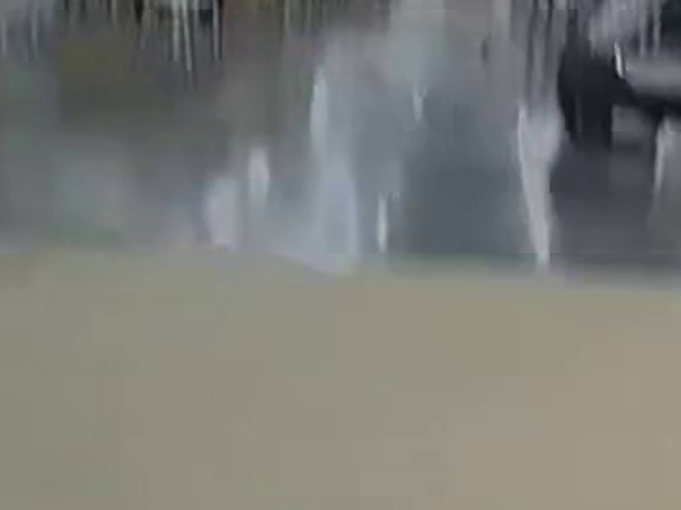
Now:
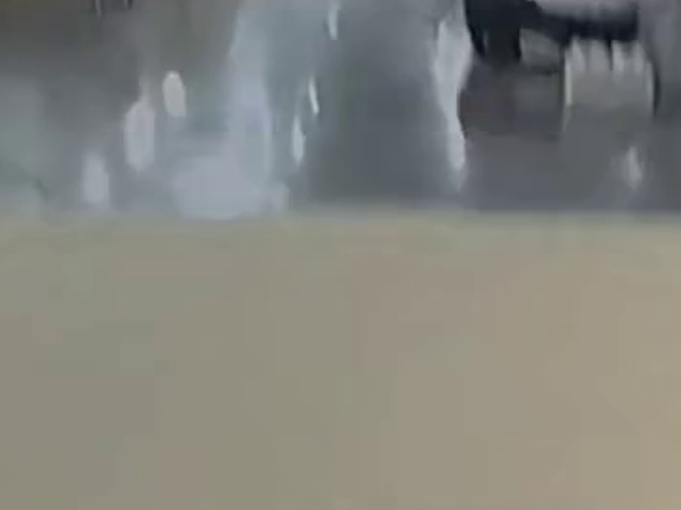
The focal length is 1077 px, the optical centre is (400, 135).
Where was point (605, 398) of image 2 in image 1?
out of view
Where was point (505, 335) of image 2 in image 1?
[618, 386]
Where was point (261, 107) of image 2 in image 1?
[348, 184]
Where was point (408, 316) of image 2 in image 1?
[520, 366]
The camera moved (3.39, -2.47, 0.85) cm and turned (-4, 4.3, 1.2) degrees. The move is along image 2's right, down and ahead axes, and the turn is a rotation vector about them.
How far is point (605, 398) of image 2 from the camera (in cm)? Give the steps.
Match in image 1: out of view, so can't triangulate
Depth by eye ≈ 84.6 cm
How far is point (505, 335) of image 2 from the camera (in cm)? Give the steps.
Match in image 1: (618, 386)
Lens distortion: too large to triangulate
Depth by eye ≈ 95.7 cm
